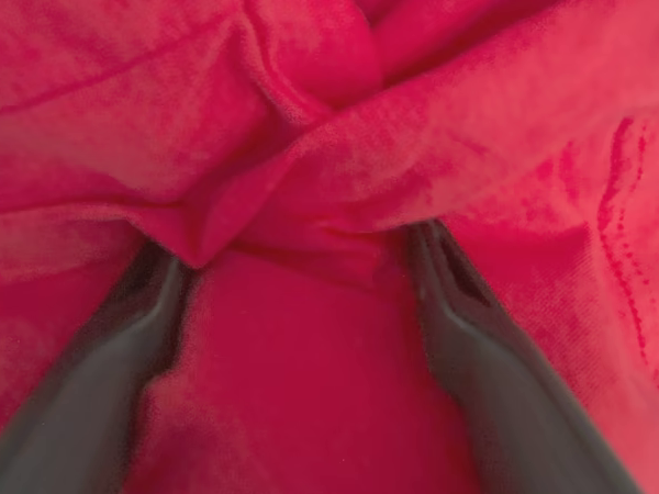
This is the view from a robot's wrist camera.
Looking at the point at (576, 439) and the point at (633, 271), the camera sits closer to the point at (576, 439).
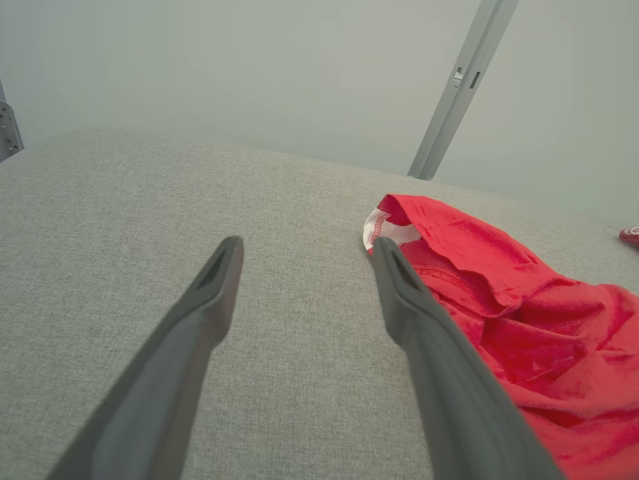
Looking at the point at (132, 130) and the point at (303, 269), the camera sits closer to the point at (303, 269).
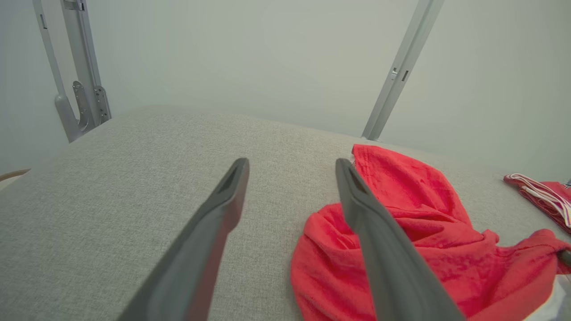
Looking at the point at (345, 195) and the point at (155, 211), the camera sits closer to the point at (345, 195).
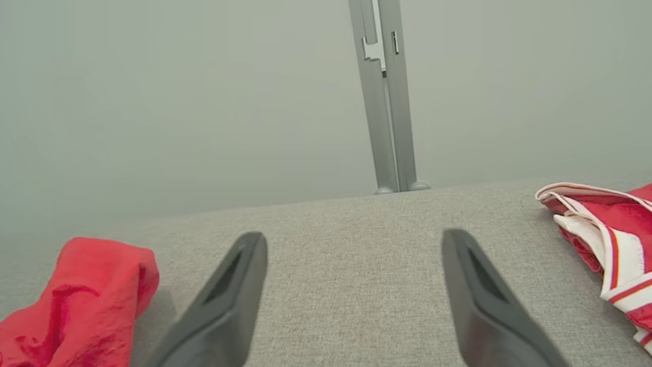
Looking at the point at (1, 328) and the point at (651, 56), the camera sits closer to the point at (1, 328).
